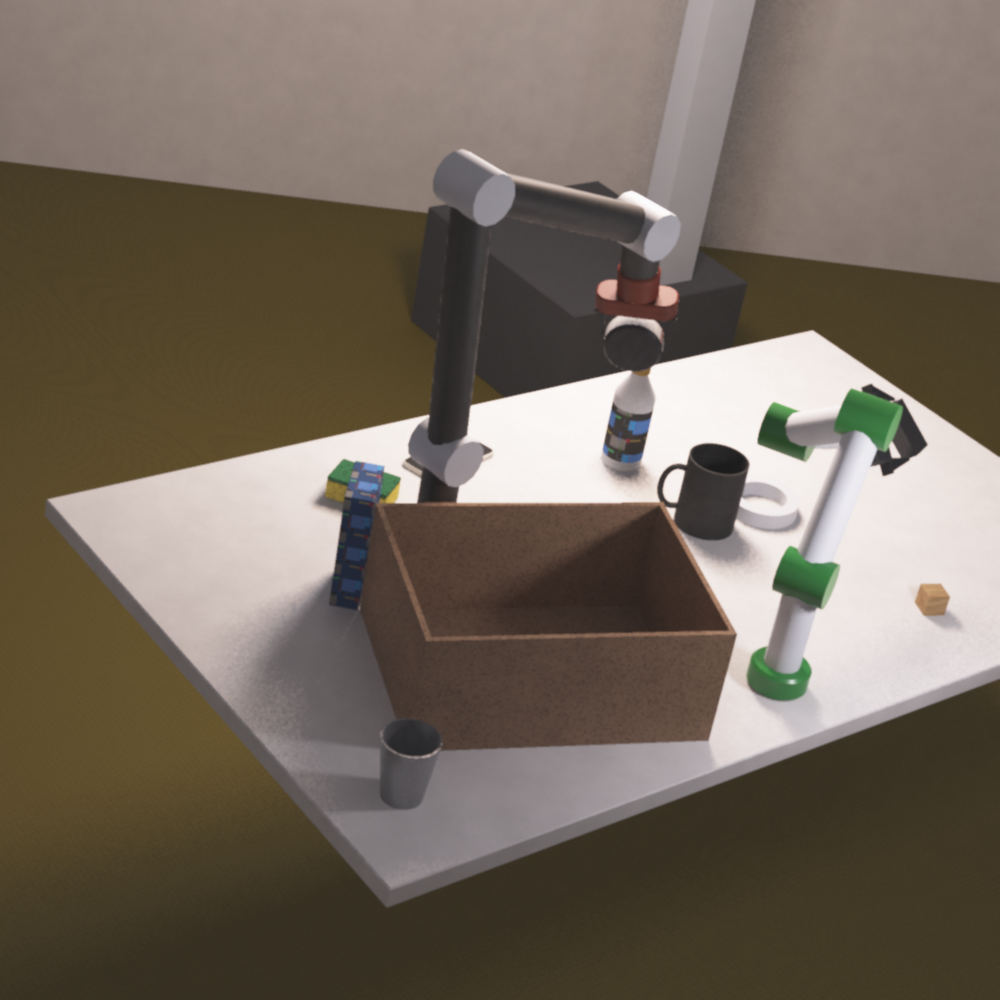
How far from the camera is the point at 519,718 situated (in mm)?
2671

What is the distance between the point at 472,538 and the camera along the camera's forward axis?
2.868 metres

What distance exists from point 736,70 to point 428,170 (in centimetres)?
123.0

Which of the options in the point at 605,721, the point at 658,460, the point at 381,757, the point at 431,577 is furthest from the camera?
the point at 658,460

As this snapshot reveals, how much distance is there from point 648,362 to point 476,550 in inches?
16.13

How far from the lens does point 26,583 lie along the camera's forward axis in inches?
158.90

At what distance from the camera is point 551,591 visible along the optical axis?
116.21 inches

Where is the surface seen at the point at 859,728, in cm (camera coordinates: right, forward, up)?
(48.1, 288.7, -30.5)

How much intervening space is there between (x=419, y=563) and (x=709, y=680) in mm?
426

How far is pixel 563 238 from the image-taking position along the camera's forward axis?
4.983 m

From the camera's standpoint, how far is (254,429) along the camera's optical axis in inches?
182.56

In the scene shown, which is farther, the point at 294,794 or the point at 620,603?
the point at 620,603

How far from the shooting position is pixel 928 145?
5694mm

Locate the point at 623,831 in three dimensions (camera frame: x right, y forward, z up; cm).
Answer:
(21.2, 370.7, -56.9)

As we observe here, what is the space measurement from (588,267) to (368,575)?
215.2 cm

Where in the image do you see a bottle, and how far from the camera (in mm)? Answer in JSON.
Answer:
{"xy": [629, 422], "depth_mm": 3270}

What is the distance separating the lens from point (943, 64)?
557.4 centimetres

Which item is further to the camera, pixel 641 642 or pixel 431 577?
pixel 431 577
